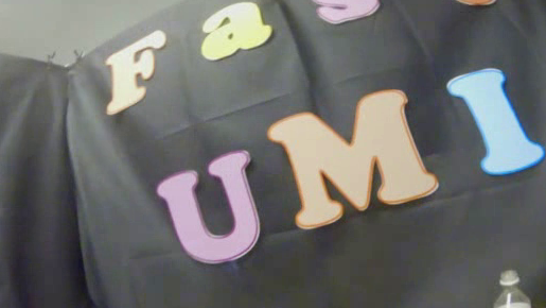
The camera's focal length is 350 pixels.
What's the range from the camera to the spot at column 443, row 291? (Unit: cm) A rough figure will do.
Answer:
Depth: 67 centimeters.
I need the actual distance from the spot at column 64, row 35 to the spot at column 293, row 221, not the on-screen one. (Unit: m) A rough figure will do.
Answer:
Roughly 1.26 meters in a straight line.
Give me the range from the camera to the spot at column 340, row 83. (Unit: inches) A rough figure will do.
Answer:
That's 35 inches.
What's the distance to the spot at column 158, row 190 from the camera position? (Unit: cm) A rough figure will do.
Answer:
The camera is 101 centimeters from the spot at column 158, row 190.
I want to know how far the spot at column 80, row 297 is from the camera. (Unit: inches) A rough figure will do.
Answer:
The spot at column 80, row 297 sits about 34 inches away.
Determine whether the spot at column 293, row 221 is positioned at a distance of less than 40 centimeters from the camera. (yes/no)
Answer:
No.
